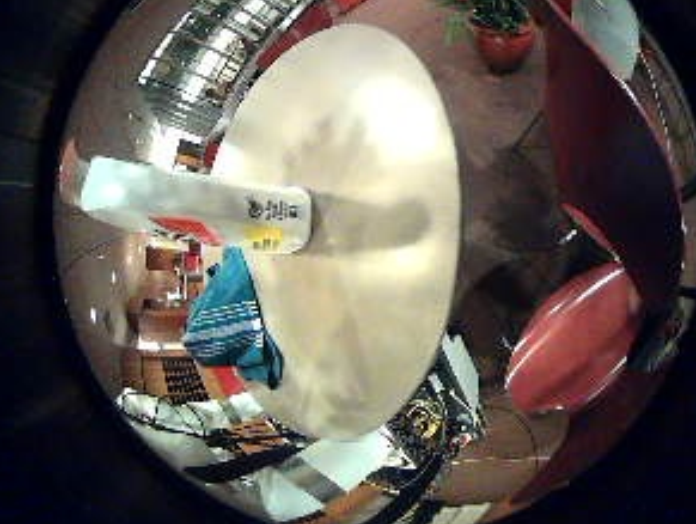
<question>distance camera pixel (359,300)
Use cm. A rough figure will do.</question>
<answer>14cm</answer>
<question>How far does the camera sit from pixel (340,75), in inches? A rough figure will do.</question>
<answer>6in</answer>
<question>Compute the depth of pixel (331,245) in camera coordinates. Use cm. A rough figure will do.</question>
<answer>16cm</answer>
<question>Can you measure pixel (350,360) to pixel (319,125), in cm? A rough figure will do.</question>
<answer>24cm</answer>
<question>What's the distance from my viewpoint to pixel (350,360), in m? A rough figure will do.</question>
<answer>0.16m</answer>
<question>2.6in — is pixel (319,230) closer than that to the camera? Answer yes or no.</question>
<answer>no</answer>
